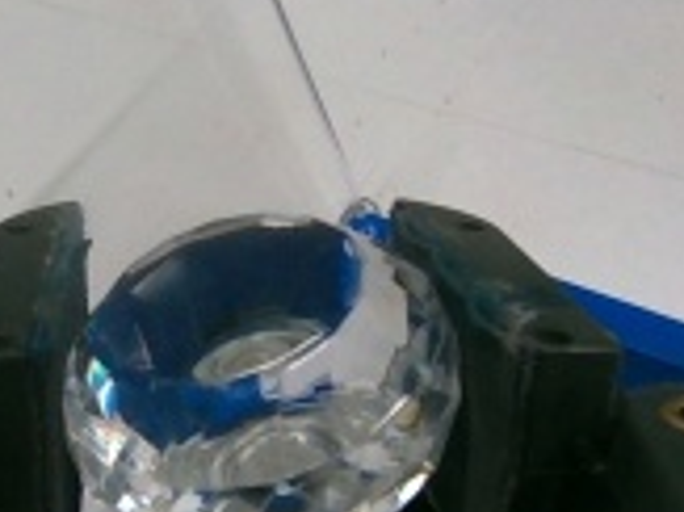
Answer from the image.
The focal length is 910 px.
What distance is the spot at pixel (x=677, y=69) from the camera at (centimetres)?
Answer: 24.3
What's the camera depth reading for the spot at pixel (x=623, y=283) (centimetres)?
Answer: 19.7
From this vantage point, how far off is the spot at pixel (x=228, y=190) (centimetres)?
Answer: 20.9
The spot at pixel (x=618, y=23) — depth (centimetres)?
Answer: 25.6
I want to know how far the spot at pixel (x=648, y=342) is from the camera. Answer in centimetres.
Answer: 16.8
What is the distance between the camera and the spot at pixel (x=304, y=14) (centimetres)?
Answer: 25.8
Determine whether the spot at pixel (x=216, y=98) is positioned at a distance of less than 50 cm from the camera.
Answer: Yes
